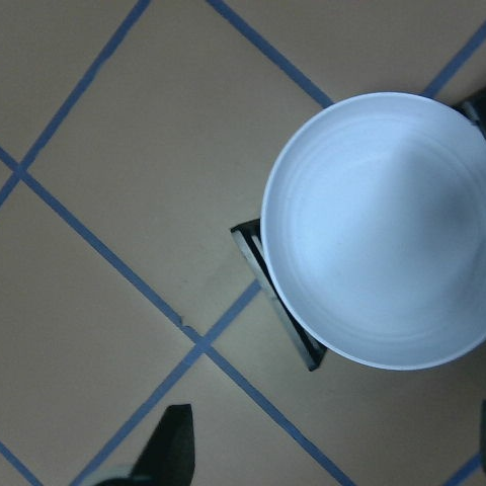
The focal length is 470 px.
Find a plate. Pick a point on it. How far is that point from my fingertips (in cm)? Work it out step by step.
Where the fingertips would meet: at (333, 413), depth ≈ 16.0 cm
Plate: at (394, 238), depth ≈ 38.1 cm
Ahead = object depth - fingertip depth = 38.1 - 16.0 = 22.1 cm
Right of the fingertips ≈ 6.6 cm
Down from the fingertips ≈ -6.3 cm
Straight-line distance = sqrt(ahead^2 + right^2 + down^2) = sqrt(22.1^2 + 6.6^2 + (-6.3)^2) = 23.9 cm
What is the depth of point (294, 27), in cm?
39.5
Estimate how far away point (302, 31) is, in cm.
39.5
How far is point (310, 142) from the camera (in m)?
0.350
